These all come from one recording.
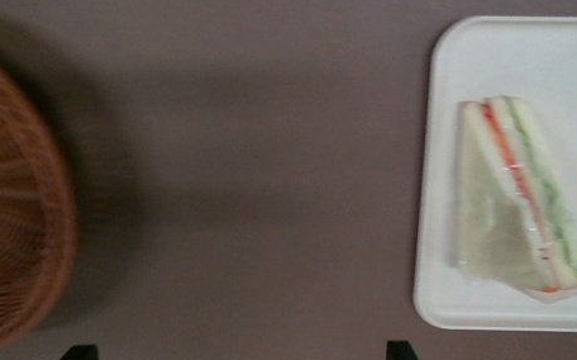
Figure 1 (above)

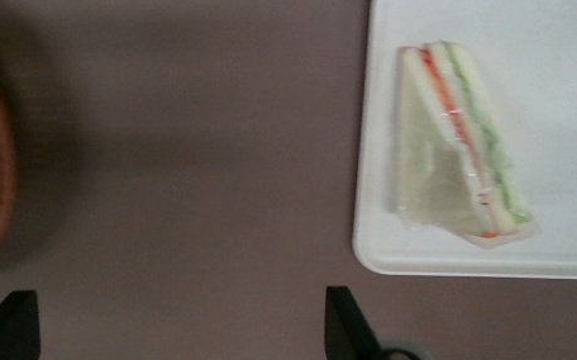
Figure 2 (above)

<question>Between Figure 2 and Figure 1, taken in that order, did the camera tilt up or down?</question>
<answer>up</answer>
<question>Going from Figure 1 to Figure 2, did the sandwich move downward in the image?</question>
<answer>no</answer>
